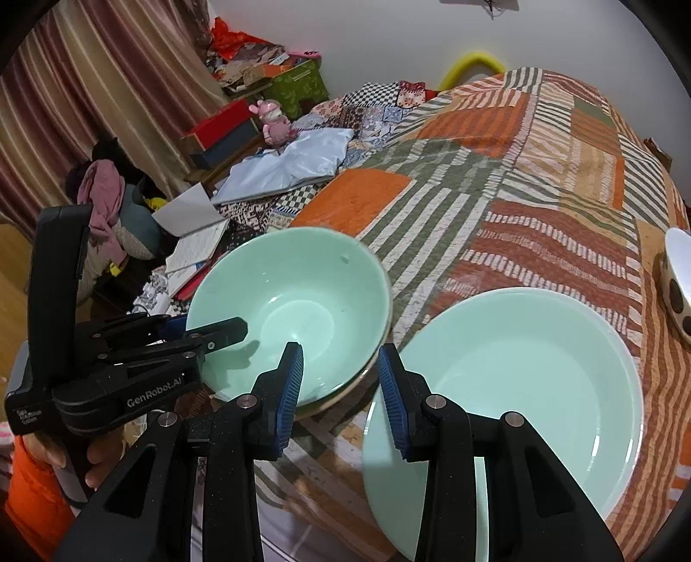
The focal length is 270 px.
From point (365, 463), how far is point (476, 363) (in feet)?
0.300

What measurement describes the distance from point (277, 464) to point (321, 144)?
0.790 metres

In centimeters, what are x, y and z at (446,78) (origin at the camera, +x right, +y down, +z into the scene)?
(59.8, -113.8, 103.5)

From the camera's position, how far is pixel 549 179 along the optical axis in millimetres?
260

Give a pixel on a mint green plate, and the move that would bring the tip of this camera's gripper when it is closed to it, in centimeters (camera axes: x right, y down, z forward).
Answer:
(510,389), offset (10.7, 2.8, 0.3)

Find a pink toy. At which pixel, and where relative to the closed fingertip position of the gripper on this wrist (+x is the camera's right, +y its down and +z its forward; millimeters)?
(274,121), offset (-232, -649, 705)

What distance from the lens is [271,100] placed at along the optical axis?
0.805 meters

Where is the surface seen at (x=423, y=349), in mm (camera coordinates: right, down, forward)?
(53, 38, 157)

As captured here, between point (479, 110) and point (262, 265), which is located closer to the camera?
point (262, 265)

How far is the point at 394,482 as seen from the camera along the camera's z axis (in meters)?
0.115

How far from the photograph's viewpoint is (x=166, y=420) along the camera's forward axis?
2.46 inches

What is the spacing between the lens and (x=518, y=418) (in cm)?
6.2

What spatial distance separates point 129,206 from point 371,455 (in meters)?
1.149

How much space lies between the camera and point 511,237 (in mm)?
205

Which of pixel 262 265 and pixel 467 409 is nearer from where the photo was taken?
pixel 467 409

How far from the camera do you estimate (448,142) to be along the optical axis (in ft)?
1.087

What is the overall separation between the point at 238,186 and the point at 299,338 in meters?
0.662

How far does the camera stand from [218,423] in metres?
0.065

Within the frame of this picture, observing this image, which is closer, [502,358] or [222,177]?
[502,358]
